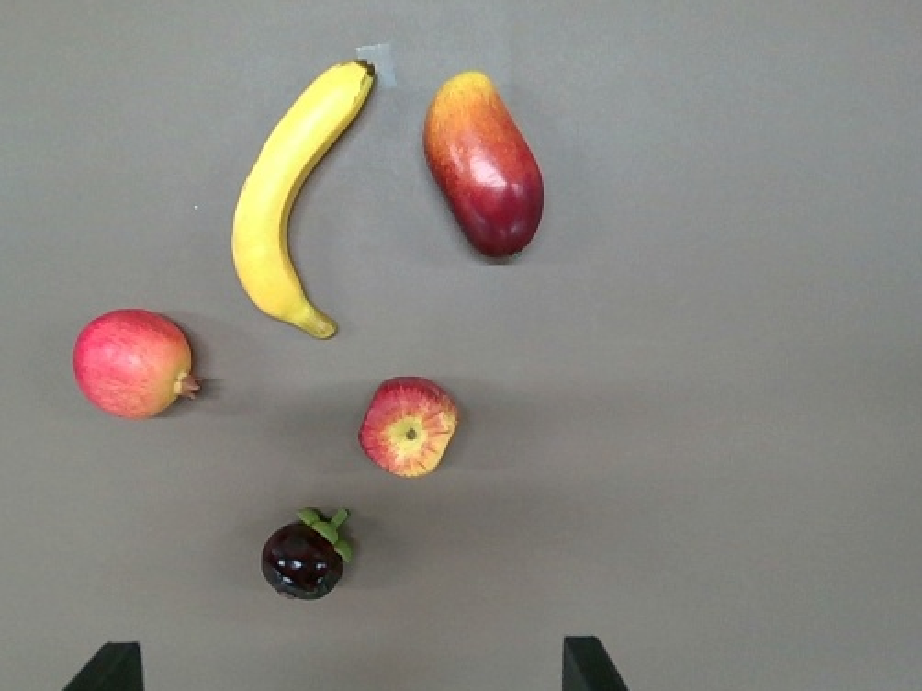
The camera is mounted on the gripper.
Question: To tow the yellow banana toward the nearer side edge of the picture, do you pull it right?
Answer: no

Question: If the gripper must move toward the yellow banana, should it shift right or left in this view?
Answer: left

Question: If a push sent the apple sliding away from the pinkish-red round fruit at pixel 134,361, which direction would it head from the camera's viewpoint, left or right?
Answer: right

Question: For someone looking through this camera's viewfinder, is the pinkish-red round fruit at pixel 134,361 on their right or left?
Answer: left

